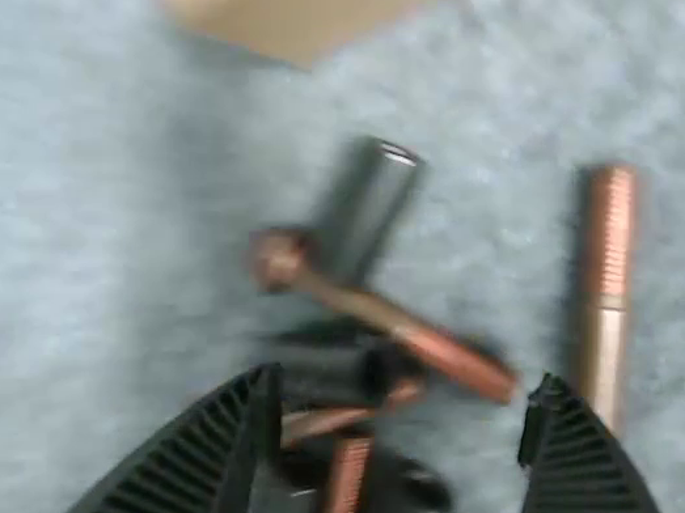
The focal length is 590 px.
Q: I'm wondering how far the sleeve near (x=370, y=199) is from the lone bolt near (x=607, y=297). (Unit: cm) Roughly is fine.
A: 5
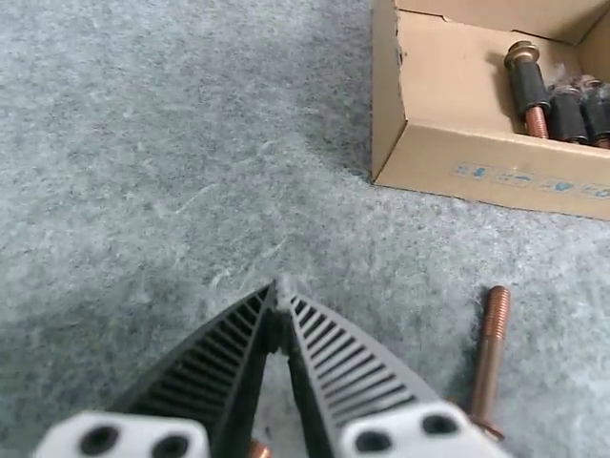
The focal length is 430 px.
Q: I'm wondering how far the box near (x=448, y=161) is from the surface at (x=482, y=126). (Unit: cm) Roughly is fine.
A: 7
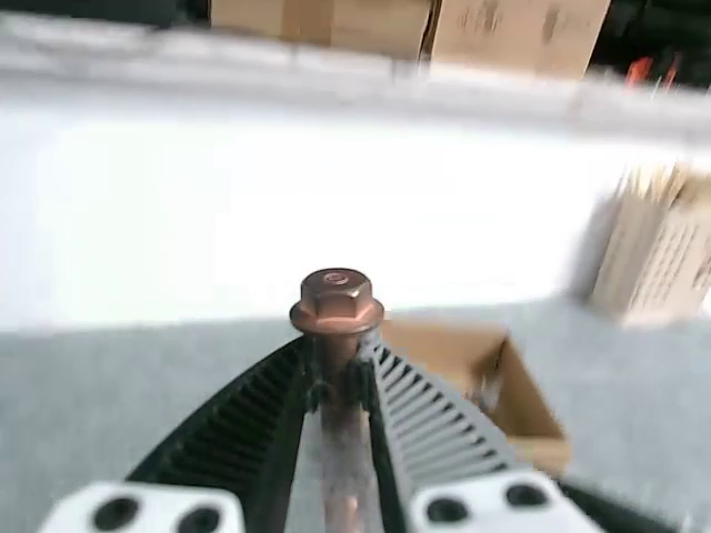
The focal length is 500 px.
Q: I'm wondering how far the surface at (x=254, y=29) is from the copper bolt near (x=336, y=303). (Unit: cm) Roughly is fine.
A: 40
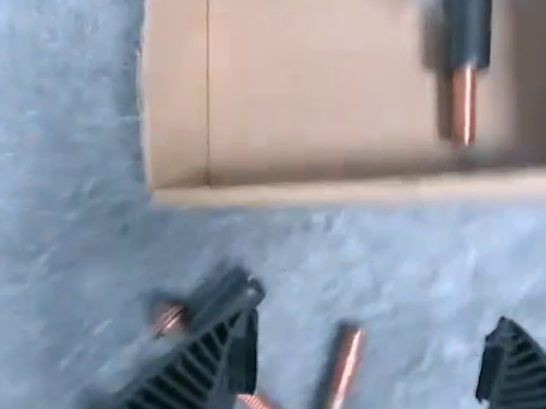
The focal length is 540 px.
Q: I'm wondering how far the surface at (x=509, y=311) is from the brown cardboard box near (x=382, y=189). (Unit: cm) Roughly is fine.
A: 8
